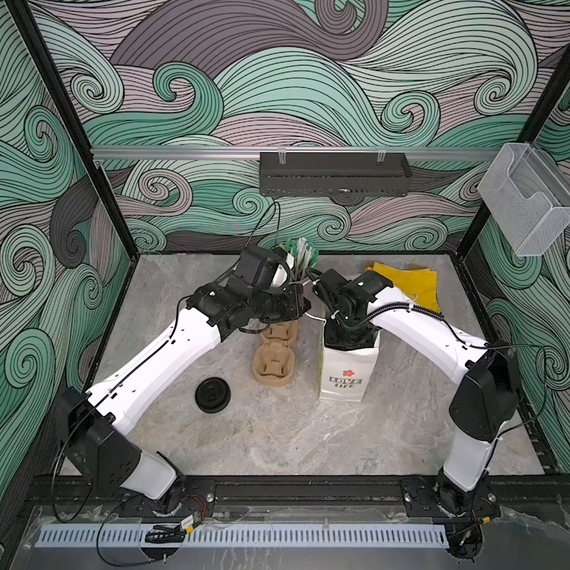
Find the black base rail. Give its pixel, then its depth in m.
(500, 500), 0.762 m
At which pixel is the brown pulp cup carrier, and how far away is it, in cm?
(273, 365), 92.8 cm
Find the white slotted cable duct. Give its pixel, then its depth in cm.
(256, 534), 71.1 cm
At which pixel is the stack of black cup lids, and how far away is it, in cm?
(213, 394), 87.5 cm
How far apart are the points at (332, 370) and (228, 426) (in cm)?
30.1
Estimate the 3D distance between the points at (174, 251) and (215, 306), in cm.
81.9
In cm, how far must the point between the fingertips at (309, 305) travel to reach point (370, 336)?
14.2
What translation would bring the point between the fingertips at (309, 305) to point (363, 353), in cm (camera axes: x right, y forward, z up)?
10.4, -4.8, -9.3
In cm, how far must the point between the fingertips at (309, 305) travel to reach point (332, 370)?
16.4
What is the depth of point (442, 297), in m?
1.111
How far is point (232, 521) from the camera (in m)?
0.724
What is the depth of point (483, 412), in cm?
46.0
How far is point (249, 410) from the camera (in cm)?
87.9
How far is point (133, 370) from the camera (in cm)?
44.8
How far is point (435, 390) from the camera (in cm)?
91.1
